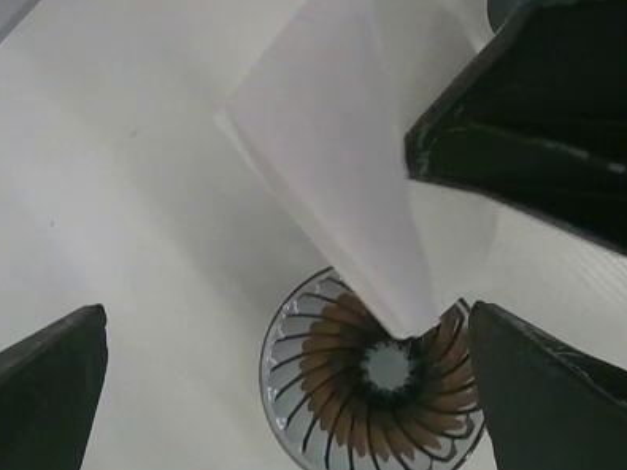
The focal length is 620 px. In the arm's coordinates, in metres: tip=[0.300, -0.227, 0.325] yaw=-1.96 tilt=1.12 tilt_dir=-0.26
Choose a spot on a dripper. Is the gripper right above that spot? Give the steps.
Dripper: at (376, 383)
Where the gripper would land: (390, 356)
Offset right in the picture ≈ -0.009 m
Offset up in the picture ≈ -0.015 m
Picture right, in the arm's axes = (cos(yaw), sin(yaw)) = (cos(-1.96), sin(-1.96)) = (-0.379, -0.925)
Picture up, in the arm's axes = (-sin(yaw), cos(yaw)) = (0.925, -0.379)
Move = offset right × picture right + offset up × picture up = -0.009 × (-0.379, -0.925) + (-0.015) × (0.925, -0.379) = (-0.010, 0.014) m
Goal = tip + move = (0.300, -0.227) + (-0.010, 0.014) = (0.290, -0.213) m
Distance to move = √((-0.010)² + 0.014²) = 0.017 m
Lined up (within 0.02 m)? 0.017 < 0.02, so yes
